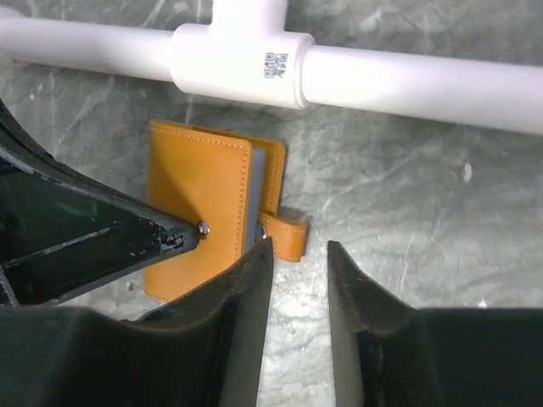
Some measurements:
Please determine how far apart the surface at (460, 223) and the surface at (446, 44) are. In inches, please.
3.3 inches.
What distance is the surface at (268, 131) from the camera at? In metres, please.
0.201 metres.
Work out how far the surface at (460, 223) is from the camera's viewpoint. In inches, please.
6.7 inches.
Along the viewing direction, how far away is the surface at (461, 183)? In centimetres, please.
16.6 centimetres.
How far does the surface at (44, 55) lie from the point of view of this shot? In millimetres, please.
220 millimetres.
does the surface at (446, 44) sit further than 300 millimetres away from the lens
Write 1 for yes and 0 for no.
0
